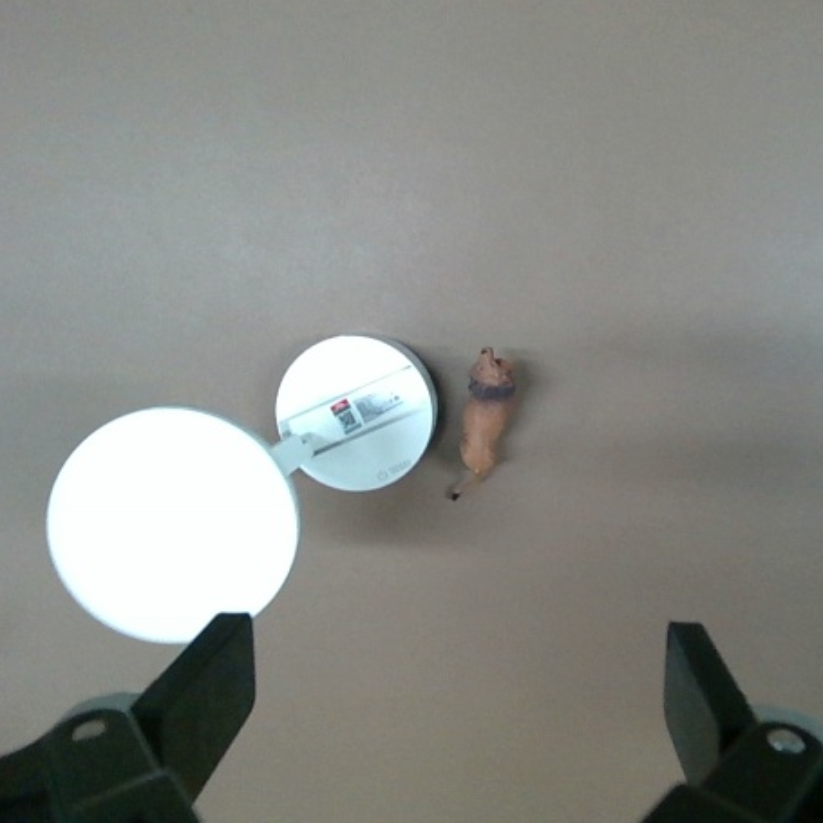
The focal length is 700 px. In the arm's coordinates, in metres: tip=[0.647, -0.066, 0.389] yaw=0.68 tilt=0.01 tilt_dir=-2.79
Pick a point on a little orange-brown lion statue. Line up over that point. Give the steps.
Little orange-brown lion statue: at (489, 407)
Where the gripper would land: (497, 442)
Gap right in the picture ≈ -0.006 m
Gap up in the picture ≈ 0.026 m
Picture right, in the arm's axes = (cos(yaw), sin(yaw)) = (cos(0.68), sin(0.68)) = (0.778, 0.629)
Picture up, in the arm's axes = (-sin(yaw), cos(yaw)) = (-0.629, 0.778)
Move = gap right · picture right + gap up · picture up = -0.006 · (0.778, 0.629) + 0.026 · (-0.629, 0.778) = (-0.021, 0.016) m
Goal = tip + move = (0.647, -0.066) + (-0.021, 0.016) = (0.626, -0.050) m
Length of the move = √((-0.021)² + 0.016²) = 0.026 m
Already lined up (within 0.02 m)? 0.026 ≥ 0.02, so no
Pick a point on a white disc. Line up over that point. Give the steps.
White disc: at (170, 520)
Where the gripper would land: (497, 442)
Gap right in the picture ≈ -0.155 m
Gap up in the picture ≈ -0.009 m
Picture right, in the arm's axes = (cos(yaw), sin(yaw)) = (cos(0.68), sin(0.68)) = (0.778, 0.629)
Picture up, in the arm's axes = (-sin(yaw), cos(yaw)) = (-0.629, 0.778)
Move = gap right · picture right + gap up · picture up = -0.155 · (0.778, 0.629) + (-0.009) · (-0.629, 0.778) = (-0.115, -0.104) m
Goal = tip + move = (0.647, -0.066) + (-0.115, -0.104) = (0.532, -0.170) m
Length of the move = √((-0.115)² + (-0.104)²) = 0.155 m
Already lined up (within 0.02 m)? 0.155 ≥ 0.02, so no
